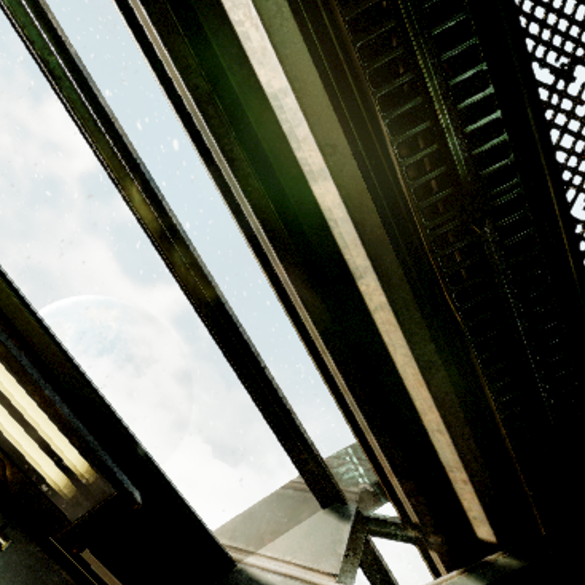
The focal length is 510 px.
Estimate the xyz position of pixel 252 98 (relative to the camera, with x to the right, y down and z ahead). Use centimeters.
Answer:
(-13, -63, 158)

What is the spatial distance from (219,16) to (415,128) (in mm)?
689

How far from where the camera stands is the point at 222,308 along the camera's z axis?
7.59ft

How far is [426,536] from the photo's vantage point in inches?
116

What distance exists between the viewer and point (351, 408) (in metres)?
2.46

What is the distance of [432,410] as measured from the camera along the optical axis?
227 centimetres

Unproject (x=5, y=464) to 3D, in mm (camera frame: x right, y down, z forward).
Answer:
(-1250, 745, 2127)

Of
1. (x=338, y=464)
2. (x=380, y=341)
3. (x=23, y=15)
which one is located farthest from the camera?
(x=338, y=464)

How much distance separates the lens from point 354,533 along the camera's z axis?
2.97 metres

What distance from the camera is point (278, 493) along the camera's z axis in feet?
10.8

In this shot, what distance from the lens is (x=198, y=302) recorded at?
2.30 metres

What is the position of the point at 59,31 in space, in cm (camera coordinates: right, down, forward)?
(-83, -94, 163)

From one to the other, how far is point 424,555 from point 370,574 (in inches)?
20.1

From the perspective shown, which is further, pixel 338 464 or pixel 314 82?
pixel 338 464

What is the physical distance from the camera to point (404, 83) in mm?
1541

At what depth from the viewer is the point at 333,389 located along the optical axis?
242 centimetres

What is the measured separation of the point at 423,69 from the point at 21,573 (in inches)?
106

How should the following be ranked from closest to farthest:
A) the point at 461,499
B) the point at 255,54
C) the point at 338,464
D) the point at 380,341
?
the point at 255,54 < the point at 380,341 < the point at 461,499 < the point at 338,464

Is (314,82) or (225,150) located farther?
(225,150)

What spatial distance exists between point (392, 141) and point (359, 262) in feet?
1.49

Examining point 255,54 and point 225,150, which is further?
point 225,150

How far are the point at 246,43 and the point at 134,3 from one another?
0.40 m

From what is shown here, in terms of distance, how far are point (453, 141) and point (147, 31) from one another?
1.04m
